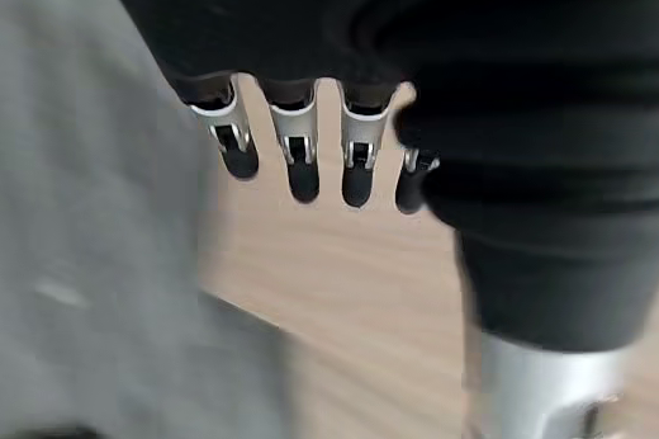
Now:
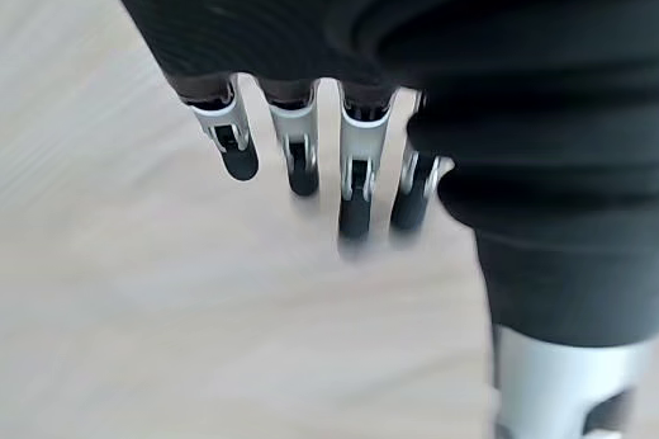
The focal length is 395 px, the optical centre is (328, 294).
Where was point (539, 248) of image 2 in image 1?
on the gripper
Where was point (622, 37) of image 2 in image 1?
on the gripper
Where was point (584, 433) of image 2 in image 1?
on the gripper
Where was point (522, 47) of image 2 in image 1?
on the gripper
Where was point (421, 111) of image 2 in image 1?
on the gripper
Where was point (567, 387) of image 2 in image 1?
on the gripper
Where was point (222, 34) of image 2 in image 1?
on the gripper
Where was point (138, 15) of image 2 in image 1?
on the gripper
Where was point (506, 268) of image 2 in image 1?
on the gripper
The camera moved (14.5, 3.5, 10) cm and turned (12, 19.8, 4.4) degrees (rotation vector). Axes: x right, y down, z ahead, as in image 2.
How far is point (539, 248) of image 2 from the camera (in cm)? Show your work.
Same point in image 1: it moves with the camera, so can't triangulate
Depth by eye ≈ 5.8 cm
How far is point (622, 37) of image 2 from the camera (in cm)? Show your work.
Same point in image 1: it moves with the camera, so can't triangulate
Depth by eye ≈ 4.0 cm
